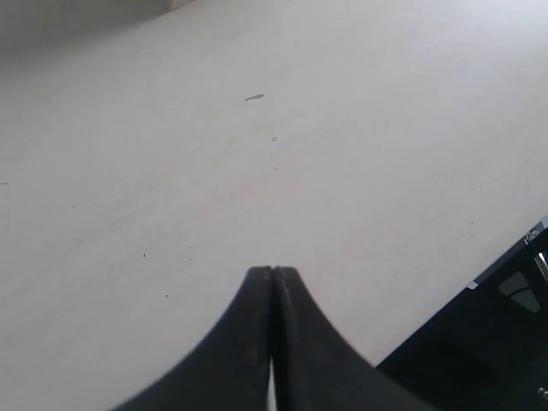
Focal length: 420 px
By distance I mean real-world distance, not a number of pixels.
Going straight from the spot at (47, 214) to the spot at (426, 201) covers 265 millimeters.
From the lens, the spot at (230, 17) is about 288 millimeters away.
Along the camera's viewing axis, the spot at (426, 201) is 331 millimeters out.
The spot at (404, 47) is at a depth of 326 millimeters.
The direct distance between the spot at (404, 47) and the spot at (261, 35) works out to 115 millimeters.
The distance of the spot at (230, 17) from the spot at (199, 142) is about 90 millimeters.
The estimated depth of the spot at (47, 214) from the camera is 257 millimeters.
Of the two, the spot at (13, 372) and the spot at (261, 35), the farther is the spot at (261, 35).
